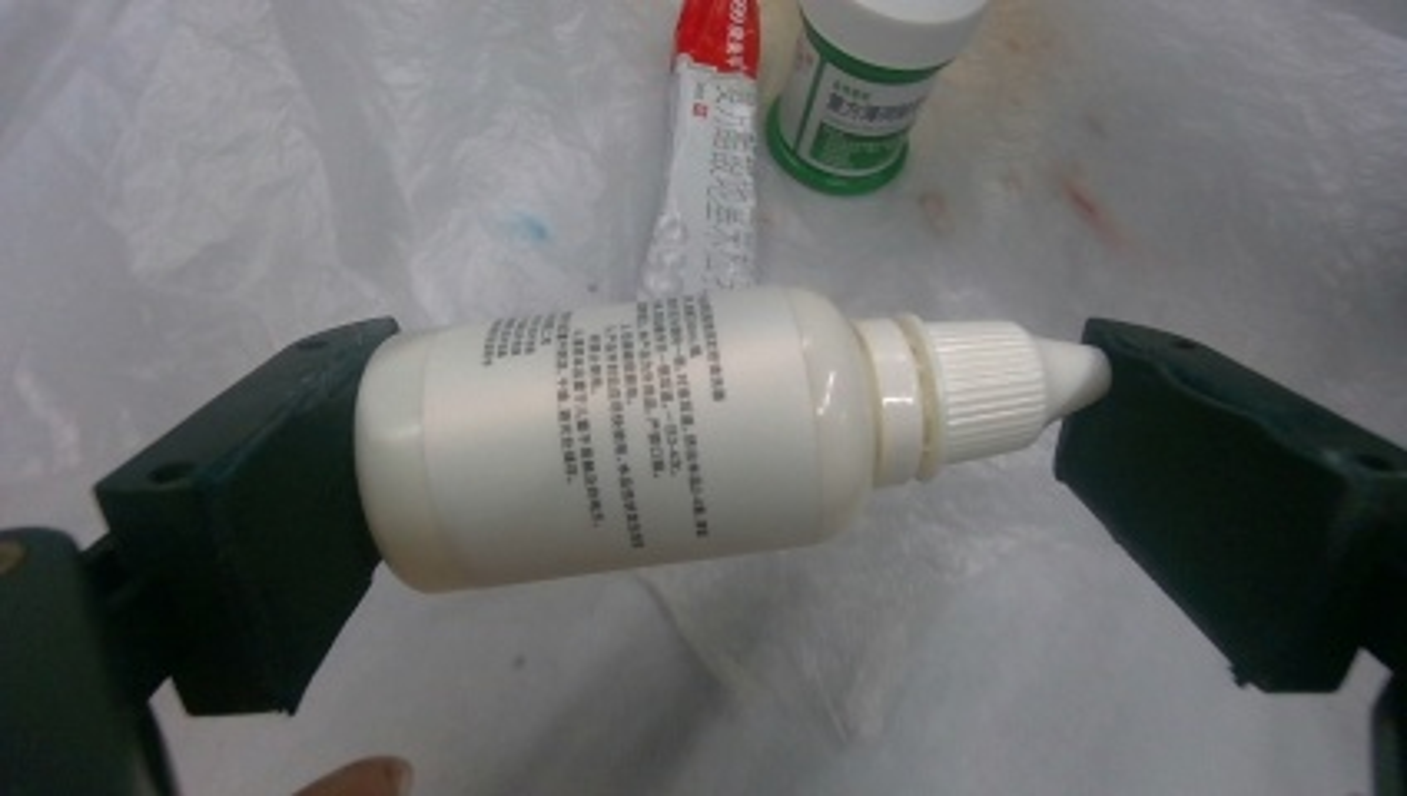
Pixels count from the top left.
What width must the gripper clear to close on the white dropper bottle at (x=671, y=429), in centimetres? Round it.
The physical width of the white dropper bottle at (x=671, y=429) comes out to 3 cm.
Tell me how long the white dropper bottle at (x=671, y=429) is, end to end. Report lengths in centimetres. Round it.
At its longest, the white dropper bottle at (x=671, y=429) measures roughly 8 cm.
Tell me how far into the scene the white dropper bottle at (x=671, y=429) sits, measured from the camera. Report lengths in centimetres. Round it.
The distance from the camera to the white dropper bottle at (x=671, y=429) is 7 cm.
